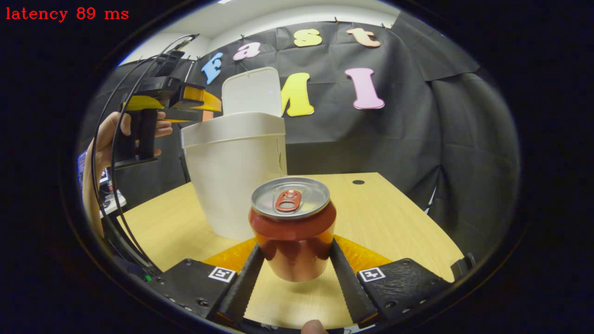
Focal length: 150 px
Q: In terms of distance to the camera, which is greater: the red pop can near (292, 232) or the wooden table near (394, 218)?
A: The wooden table
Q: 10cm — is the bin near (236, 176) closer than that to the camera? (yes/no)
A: No
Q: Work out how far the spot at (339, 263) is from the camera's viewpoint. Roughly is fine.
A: 9cm
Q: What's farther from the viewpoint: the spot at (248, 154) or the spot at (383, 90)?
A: The spot at (383, 90)
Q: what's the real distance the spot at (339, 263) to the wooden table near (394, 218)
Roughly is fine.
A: 32cm
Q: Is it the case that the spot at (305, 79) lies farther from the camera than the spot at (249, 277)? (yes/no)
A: Yes
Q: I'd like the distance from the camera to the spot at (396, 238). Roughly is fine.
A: 24cm
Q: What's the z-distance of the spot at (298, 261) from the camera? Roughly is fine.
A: 9cm
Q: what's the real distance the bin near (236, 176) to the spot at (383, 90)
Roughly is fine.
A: 79cm
